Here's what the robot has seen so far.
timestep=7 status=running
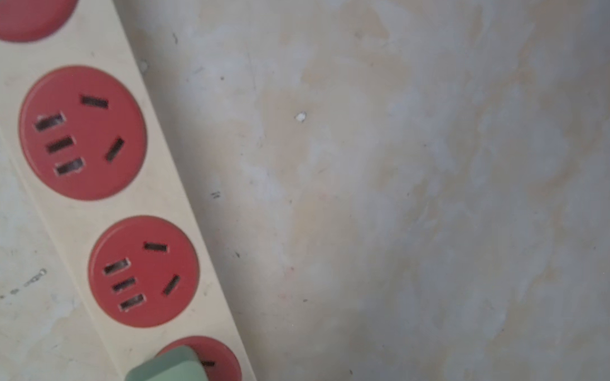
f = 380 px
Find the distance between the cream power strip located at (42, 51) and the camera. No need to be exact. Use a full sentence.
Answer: Measured from the camera, the cream power strip located at (42, 51) is 10 cm away.
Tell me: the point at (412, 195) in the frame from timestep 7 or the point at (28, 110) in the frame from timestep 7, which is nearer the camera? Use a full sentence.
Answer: Of the two, the point at (412, 195) in the frame from timestep 7 and the point at (28, 110) in the frame from timestep 7, the one nearest the camera is the point at (28, 110) in the frame from timestep 7.
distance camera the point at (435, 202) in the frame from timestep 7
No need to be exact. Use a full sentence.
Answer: The range from the camera to the point at (435, 202) in the frame from timestep 7 is 19 cm.
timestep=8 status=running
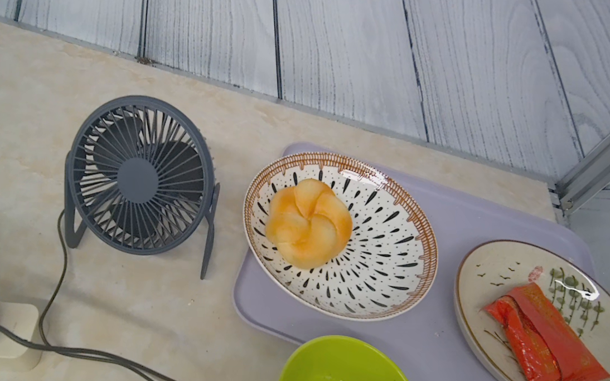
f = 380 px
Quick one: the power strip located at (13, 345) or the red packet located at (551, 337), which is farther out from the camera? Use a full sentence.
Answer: Of the red packet located at (551, 337) and the power strip located at (13, 345), the one farther from the camera is the red packet.
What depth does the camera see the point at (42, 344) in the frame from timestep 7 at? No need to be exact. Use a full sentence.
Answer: The z-distance from the camera to the point at (42, 344) in the frame from timestep 7 is 13 cm.
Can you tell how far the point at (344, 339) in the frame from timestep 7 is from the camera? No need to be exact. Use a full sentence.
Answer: The depth at the point at (344, 339) in the frame from timestep 7 is 18 cm.
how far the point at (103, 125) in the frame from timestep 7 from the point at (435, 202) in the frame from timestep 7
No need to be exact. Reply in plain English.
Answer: Straight-line distance, the point at (103, 125) in the frame from timestep 7 to the point at (435, 202) in the frame from timestep 7: 15 cm.
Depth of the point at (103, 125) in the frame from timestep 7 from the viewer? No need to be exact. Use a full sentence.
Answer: Looking through the camera, the point at (103, 125) in the frame from timestep 7 is about 11 cm away.
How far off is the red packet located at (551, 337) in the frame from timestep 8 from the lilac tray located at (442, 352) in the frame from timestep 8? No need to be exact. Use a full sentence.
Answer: Going straight from the lilac tray located at (442, 352) in the frame from timestep 8 to the red packet located at (551, 337) in the frame from timestep 8 covers 10 cm.
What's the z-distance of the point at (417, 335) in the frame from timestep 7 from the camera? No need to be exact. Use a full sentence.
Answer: Along the camera's viewing axis, the point at (417, 335) in the frame from timestep 7 is 20 cm out.
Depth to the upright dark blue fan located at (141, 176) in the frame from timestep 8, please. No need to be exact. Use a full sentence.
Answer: The depth at the upright dark blue fan located at (141, 176) in the frame from timestep 8 is 30 cm.
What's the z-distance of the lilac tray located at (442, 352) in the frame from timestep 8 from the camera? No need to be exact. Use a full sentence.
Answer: The image puts the lilac tray located at (442, 352) in the frame from timestep 8 at a depth of 38 cm.
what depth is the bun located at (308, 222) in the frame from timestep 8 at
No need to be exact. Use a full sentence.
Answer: From where the picture was taken, the bun located at (308, 222) in the frame from timestep 8 is about 38 cm away.
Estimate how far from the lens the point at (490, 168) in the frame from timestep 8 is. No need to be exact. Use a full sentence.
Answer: Looking through the camera, the point at (490, 168) in the frame from timestep 8 is about 58 cm away.
